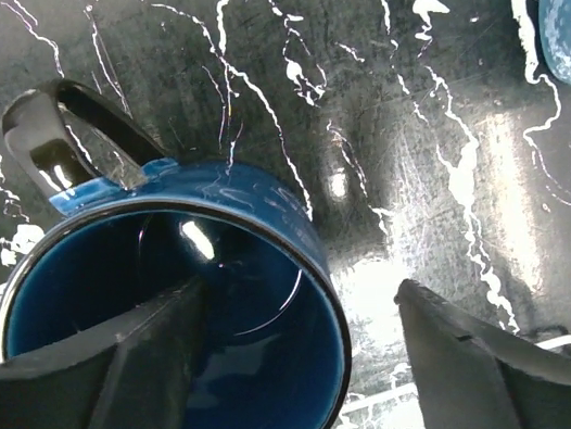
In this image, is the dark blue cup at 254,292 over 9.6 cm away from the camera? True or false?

true

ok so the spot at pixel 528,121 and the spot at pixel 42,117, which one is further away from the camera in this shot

the spot at pixel 528,121

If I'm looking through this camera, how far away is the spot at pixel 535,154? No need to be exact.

roughly 18 cm

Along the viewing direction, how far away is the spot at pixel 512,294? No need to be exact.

roughly 19 cm

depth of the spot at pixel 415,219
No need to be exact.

roughly 18 cm

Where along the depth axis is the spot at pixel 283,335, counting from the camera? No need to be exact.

roughly 16 cm

